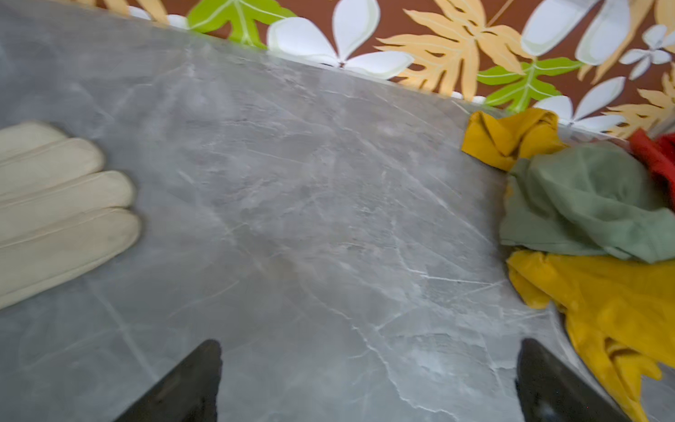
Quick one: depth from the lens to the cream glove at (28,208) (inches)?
9.8in.

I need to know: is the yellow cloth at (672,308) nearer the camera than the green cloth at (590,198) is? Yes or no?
Yes.

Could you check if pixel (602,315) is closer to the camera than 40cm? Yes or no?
Yes.

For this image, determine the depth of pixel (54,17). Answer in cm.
36.8cm.

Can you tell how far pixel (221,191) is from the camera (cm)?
30.6cm.

